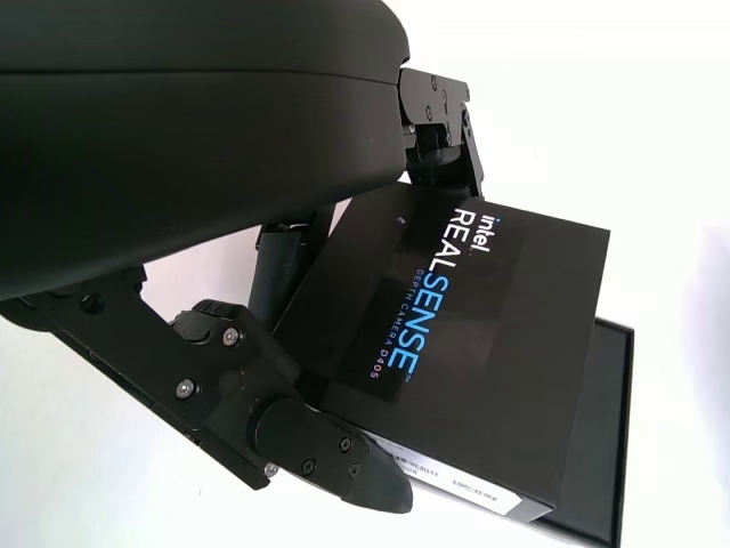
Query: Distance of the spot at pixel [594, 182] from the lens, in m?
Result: 0.260
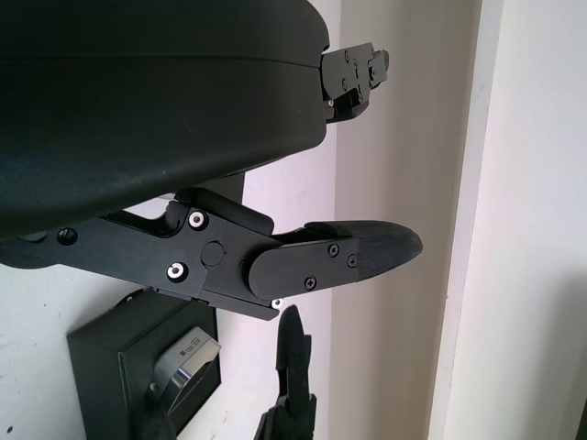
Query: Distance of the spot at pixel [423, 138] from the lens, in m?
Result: 0.622
